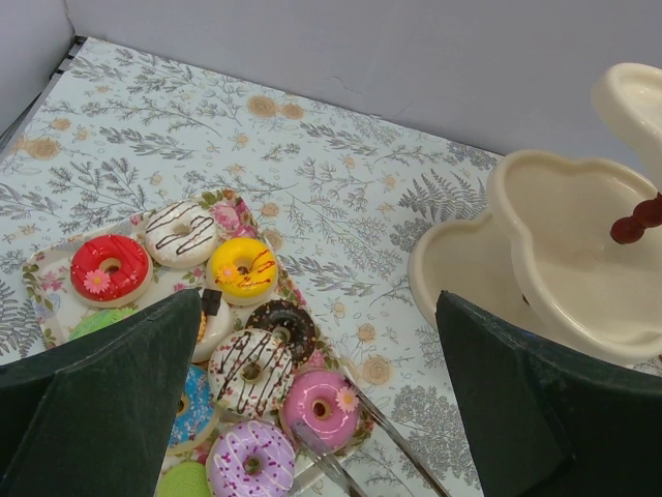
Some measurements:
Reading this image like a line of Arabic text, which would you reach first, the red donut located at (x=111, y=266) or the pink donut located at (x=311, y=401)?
the pink donut

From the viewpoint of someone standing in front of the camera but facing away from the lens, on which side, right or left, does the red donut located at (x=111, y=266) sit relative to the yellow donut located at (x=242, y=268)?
left

